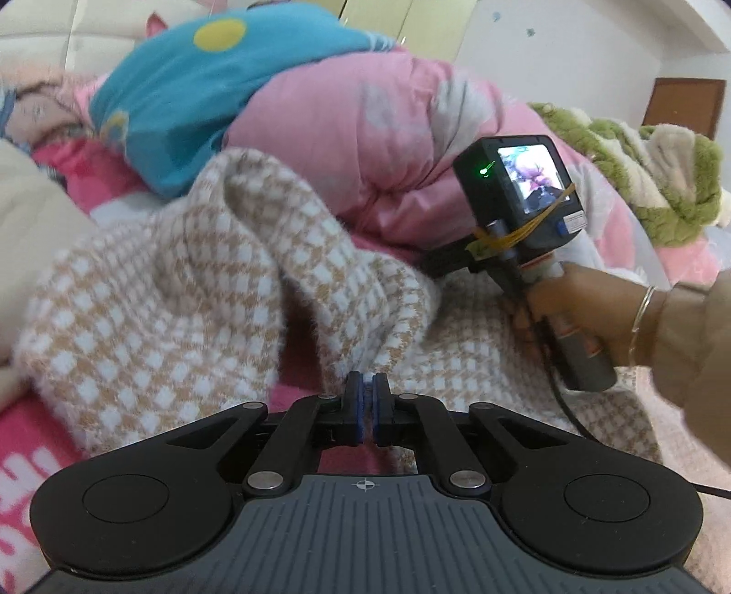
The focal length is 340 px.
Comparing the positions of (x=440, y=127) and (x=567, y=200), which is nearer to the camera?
(x=567, y=200)

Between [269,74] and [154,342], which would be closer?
[154,342]

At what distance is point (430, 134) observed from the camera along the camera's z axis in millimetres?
308

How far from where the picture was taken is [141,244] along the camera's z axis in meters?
0.150

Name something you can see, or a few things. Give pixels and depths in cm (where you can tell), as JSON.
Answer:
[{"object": "pink bedsheet", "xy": [36, 457]}, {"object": "bulky pink quilt", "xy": [356, 137], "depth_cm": 27.4}, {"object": "fuzzy tan-and-white checked knit garment", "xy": [174, 293], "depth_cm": 14.7}, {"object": "blue pillow", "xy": [192, 100], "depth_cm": 23.4}, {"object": "green-and-cream fleece", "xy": [658, 177]}]

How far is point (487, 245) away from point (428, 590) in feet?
0.647

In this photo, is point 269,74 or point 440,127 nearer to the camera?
point 269,74

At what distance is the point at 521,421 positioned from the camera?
3.29 inches

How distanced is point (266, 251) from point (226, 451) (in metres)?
0.101

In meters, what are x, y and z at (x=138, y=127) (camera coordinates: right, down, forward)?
(-0.213, -0.162, 0.232)

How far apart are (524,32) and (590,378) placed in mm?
2493

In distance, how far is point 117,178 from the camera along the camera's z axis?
0.272 meters

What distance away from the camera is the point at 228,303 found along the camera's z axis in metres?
0.141

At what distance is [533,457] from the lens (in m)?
0.064

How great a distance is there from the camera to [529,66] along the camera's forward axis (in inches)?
66.51

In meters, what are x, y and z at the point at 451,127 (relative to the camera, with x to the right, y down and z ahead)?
(0.086, -0.178, 0.310)

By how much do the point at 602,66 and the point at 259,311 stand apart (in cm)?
281.5

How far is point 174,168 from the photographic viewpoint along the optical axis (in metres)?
0.245
